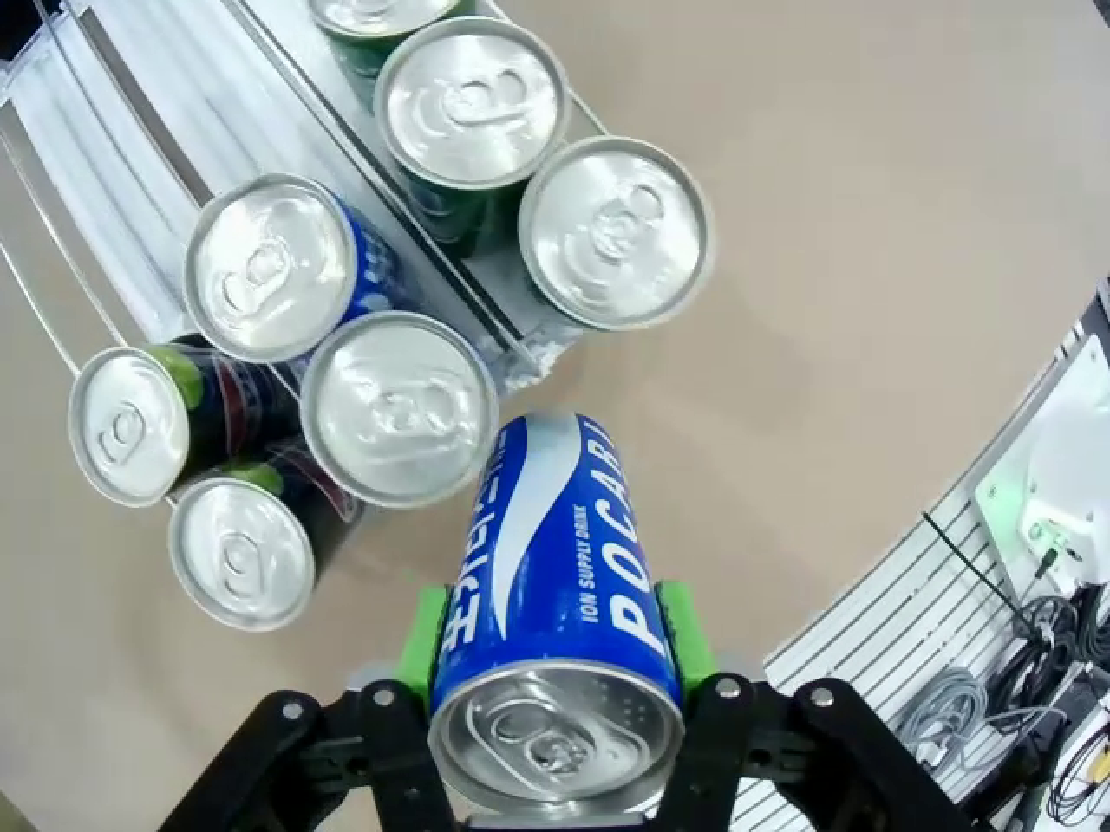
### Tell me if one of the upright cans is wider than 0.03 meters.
Yes.

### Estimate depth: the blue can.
0.120 meters.

